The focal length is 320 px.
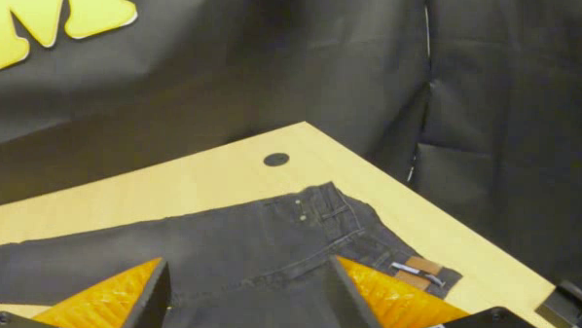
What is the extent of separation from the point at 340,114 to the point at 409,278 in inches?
23.28

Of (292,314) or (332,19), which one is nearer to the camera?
(292,314)

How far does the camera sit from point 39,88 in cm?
45.9

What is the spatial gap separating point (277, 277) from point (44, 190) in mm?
642

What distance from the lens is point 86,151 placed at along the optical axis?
0.592 meters

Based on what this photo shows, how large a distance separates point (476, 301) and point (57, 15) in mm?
839

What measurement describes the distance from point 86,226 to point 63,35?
43.0 cm

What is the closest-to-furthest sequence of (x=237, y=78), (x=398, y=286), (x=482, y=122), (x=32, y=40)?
(x=398, y=286), (x=32, y=40), (x=237, y=78), (x=482, y=122)

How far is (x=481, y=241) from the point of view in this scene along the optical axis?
0.365 metres

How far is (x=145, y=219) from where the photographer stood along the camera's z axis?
50.9 centimetres

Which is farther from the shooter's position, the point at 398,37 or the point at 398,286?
the point at 398,37

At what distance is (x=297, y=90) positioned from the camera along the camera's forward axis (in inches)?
30.09

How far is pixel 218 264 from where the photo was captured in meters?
0.390

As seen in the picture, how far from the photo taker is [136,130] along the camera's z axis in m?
0.622

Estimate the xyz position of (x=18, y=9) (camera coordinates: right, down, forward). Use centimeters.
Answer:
(-52.1, -33.5, 36.0)

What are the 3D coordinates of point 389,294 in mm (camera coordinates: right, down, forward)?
(41, 59, 111)

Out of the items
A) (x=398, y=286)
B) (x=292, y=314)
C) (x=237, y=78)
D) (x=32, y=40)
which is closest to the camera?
(x=398, y=286)

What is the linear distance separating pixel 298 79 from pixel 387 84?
0.260 metres

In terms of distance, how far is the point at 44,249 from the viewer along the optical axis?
1.395ft

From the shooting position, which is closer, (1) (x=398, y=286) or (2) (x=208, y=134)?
(1) (x=398, y=286)

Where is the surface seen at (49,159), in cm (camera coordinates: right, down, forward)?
(-54.4, 0.1, 55.7)

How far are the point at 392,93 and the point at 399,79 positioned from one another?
0.053m

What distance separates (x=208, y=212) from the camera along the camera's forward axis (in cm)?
50.5
